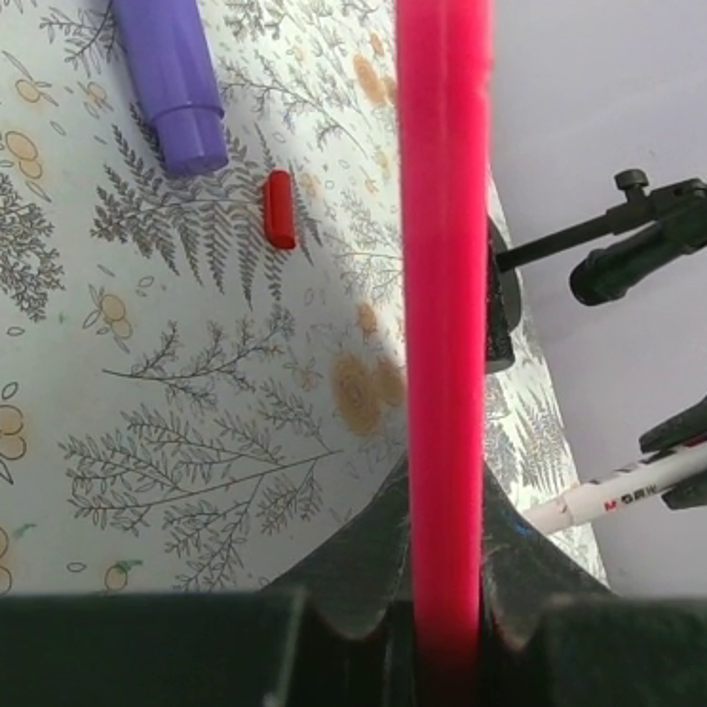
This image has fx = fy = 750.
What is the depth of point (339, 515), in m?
0.348
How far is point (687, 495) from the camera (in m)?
0.200
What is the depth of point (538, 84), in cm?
79.5
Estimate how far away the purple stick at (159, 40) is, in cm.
29.1
